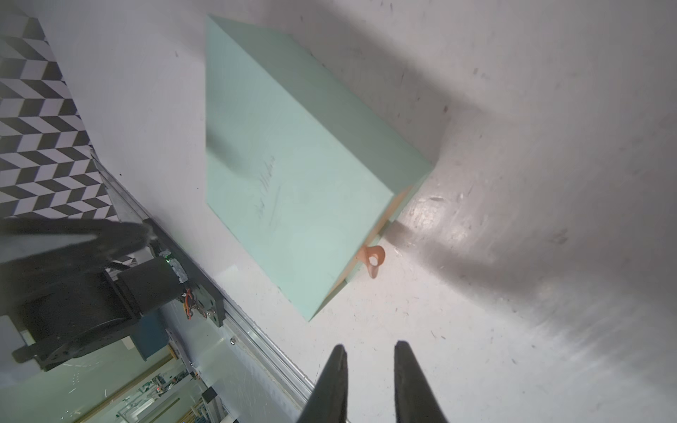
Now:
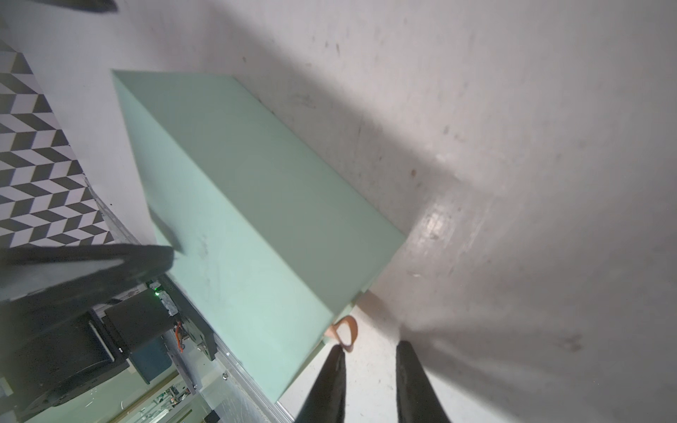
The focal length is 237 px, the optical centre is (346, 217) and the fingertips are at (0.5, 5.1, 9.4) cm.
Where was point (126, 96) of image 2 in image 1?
[219, 33]
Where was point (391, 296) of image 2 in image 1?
[416, 223]
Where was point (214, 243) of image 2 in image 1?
[281, 162]
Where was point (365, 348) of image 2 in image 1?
[386, 279]
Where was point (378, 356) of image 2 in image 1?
[398, 285]
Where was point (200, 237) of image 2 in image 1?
[266, 160]
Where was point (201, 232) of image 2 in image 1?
[269, 153]
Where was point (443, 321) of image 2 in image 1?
[460, 238]
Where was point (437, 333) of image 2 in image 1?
[454, 250]
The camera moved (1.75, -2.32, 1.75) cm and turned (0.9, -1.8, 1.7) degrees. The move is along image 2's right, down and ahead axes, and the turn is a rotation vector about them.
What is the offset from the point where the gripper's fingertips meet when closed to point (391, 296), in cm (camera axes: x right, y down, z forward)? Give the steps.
Same point in image 1: (416, 223)
Lens distortion: small
Corrected for the turn = (416, 223) rotated by (-0.9, 1.8, -1.7) degrees = (424, 225)
Shift in y = 225 − 296 = -71 px
Pixels from centre = 225 − 217 = 8 px
Depth = (focal length × move down − pixels from centre × move ahead) ÷ shift = (237 × (-2.32) − 8 × 1.75) ÷ (-71) = (-549.84 − 14) ÷ (-71) = -563.84 ÷ (-71) = 7.9 cm
Right of the camera = (x − centre x) × depth ÷ focal length = (391 − 346) × 7.9 ÷ 237 = 1.5 cm
Down from the camera = (y − centre y) × depth ÷ focal length = (296 − 217) × 7.9 ÷ 237 = 2.6 cm
Offset = (right, down, depth) − fingertips = (1.5, 2.6, 7.9) − (0.5, 5.1, 9.4) = (1.0, -2.5, -1.5) cm
If I closed now, would that point be between the fingertips? no
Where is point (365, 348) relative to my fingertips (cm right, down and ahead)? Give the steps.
Same point in image 1: (386, 279)
Lens distortion: small
Corrected for the turn = (386, 279) rotated by (-0.9, 1.8, -1.7) degrees = (396, 282)
Shift in y = 282 − 348 = -66 px
Pixels from centre = 282 − 217 = 65 px
Depth = (focal length × move down − pixels from centre × move ahead) ÷ shift = (237 × (-2.32) − 65 × 1.75) ÷ (-66) = (-549.84 − 113.75) ÷ (-66) = -663.59 ÷ (-66) = 10.1 cm
Right of the camera ≈ 0.8 cm
Down from the camera ≈ 5.2 cm
Offset = (right, down, depth) − fingertips = (0.8, 5.2, 10.1) − (0.5, 5.1, 9.4) = (0.3, 0.1, 0.7) cm
If I closed now, would that point be between the fingertips? maybe
